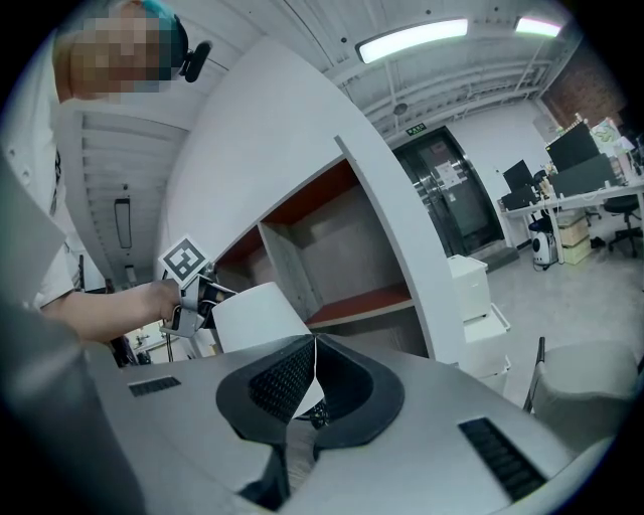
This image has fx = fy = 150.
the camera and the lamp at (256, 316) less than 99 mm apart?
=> No
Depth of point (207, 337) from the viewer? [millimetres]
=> Approx. 860 mm
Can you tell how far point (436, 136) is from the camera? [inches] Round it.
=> Approx. 80 in
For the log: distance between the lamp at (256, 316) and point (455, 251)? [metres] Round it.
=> Approx. 3.28 m
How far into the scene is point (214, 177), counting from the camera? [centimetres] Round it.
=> Approx. 67 cm
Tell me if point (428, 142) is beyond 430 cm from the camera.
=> No
